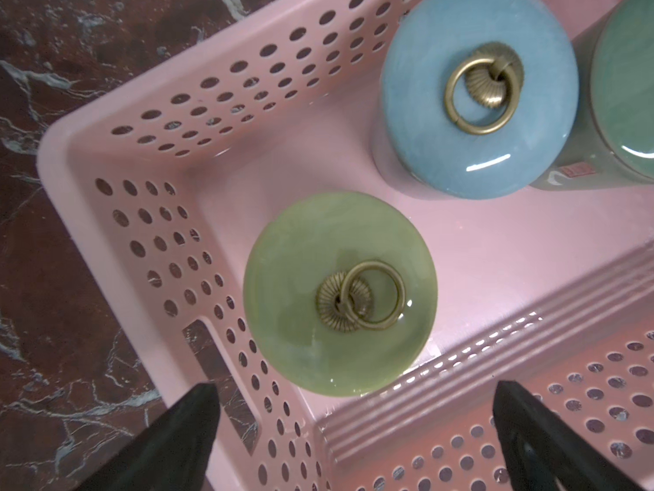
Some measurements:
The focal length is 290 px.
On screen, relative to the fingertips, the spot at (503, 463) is lower.
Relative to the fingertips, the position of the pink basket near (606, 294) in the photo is higher.
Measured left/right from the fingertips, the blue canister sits 44 millimeters right.
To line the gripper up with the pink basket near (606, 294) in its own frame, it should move 183 millimeters right and 48 millimeters down.
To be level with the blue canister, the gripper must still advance 54 millimeters.
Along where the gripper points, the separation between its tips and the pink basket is 107 millimeters.
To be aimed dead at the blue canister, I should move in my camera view up.
